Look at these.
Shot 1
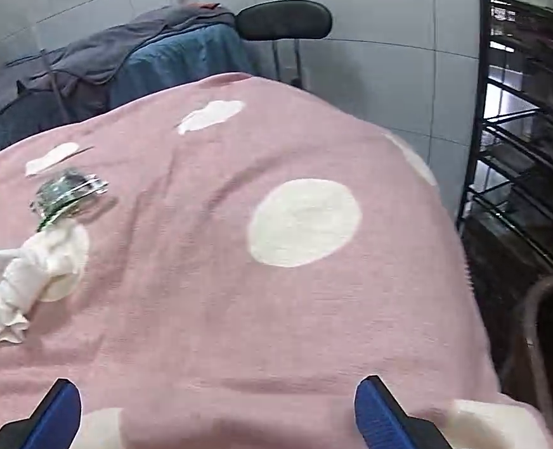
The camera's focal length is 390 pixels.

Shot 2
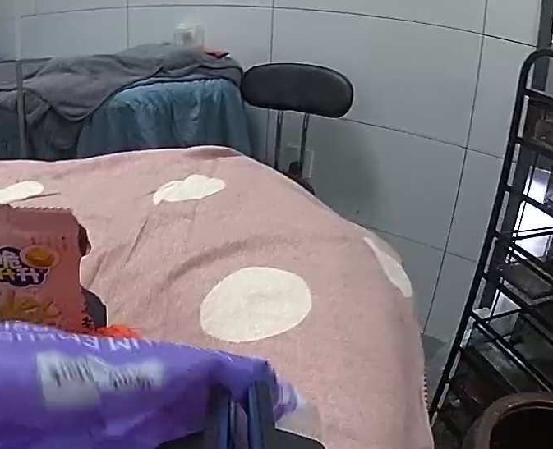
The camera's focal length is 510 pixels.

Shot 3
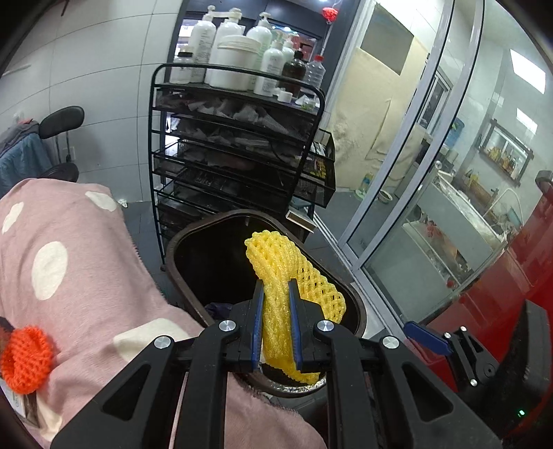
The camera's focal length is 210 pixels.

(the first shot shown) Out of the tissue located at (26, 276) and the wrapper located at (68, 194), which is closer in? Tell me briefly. The tissue is nearer the lens.
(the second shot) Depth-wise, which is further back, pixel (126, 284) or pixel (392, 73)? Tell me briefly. Pixel (392, 73).
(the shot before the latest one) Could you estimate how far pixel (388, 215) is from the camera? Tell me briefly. That's 141.6 cm.
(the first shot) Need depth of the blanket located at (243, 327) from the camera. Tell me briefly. 19.3 cm, roughly.
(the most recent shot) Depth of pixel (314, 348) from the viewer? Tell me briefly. The camera is 6.8 cm from pixel (314, 348).
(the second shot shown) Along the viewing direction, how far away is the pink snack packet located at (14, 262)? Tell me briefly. 23.1 cm, roughly.
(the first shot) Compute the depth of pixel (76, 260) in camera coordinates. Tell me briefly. 26.1 cm or so.
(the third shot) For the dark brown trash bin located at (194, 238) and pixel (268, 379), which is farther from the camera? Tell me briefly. The dark brown trash bin located at (194, 238) sits farther back.
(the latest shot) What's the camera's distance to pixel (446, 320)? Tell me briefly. Around 55.6 cm.
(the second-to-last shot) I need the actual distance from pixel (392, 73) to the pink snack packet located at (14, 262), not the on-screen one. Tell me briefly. Roughly 120.7 cm.
